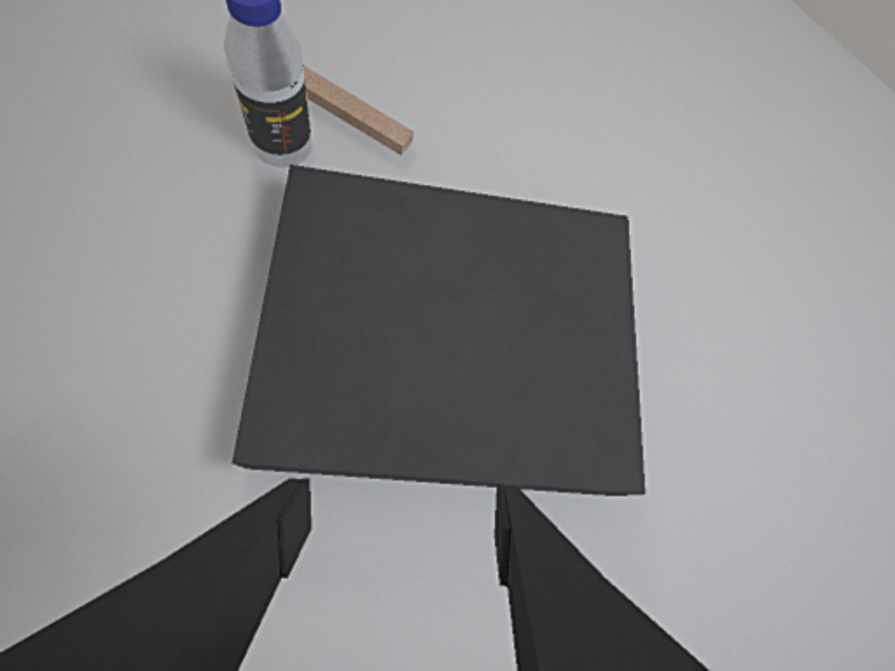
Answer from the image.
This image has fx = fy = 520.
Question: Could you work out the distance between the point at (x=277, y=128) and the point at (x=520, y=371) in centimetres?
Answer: 23.7 cm

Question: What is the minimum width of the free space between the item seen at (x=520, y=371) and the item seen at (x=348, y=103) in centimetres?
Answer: 5.5 cm

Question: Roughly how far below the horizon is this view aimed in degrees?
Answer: 69°

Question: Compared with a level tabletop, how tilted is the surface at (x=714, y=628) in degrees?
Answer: 0°

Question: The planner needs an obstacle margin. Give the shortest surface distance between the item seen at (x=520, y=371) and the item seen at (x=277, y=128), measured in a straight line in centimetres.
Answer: 2.9 cm

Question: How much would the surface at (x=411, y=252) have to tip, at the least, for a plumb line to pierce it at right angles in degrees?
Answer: 0°

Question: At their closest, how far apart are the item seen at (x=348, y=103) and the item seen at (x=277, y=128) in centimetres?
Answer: 2.4 cm

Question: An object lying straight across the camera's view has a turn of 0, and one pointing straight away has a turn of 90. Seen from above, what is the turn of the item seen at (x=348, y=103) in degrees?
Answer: 30°

